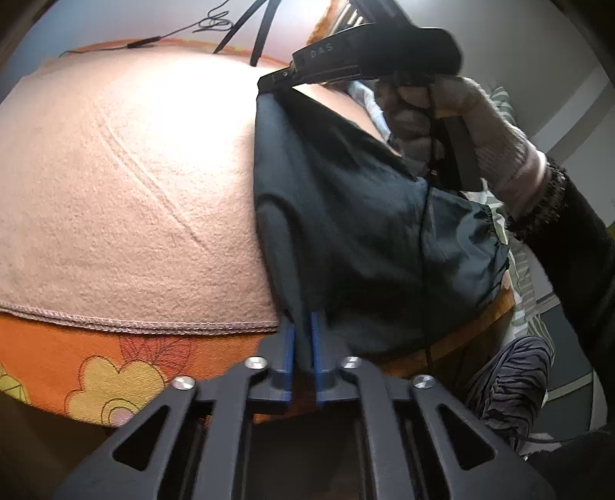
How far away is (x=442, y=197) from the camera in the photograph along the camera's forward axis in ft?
0.910

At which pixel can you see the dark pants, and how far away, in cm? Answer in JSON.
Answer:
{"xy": [346, 239], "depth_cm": 15.4}

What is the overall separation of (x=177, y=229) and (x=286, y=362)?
0.090 meters

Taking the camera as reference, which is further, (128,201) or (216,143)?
(216,143)

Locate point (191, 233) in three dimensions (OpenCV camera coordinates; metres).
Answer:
(-0.061, -0.011, 0.120)

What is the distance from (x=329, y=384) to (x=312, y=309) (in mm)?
56

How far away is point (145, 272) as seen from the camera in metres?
0.097

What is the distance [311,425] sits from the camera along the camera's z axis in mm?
99

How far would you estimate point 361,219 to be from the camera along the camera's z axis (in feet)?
0.551

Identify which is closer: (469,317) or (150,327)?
(150,327)

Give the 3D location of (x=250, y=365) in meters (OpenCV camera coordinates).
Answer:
(-0.019, 0.041, 0.078)

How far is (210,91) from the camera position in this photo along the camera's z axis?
20.5 centimetres

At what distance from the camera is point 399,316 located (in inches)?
5.90

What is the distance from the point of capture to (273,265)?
127 millimetres

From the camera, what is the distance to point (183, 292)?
0.336ft

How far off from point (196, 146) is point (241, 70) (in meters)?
0.233

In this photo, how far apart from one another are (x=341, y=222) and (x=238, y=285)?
8.2 cm
